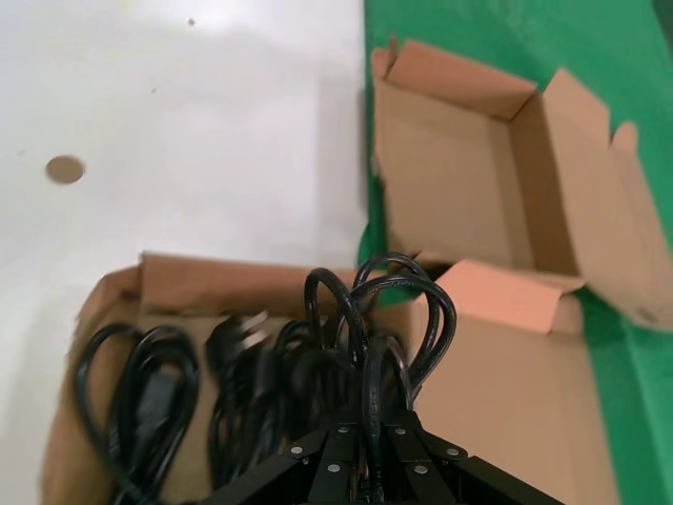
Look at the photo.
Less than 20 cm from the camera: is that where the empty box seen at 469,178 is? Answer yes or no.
No

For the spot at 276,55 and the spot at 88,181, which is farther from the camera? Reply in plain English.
The spot at 276,55.

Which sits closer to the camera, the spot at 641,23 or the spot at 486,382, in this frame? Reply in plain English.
The spot at 486,382 is closer to the camera.

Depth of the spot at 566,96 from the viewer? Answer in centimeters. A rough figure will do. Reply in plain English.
Maybe 50 cm.

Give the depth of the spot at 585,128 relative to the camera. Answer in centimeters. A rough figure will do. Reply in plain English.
Close to 53 cm.

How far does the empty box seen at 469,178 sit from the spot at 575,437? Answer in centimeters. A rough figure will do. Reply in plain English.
Around 28 cm.

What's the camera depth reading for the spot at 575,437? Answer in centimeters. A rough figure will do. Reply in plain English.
The depth is 37 cm.

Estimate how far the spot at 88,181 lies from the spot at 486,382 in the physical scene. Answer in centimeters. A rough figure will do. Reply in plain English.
37 cm

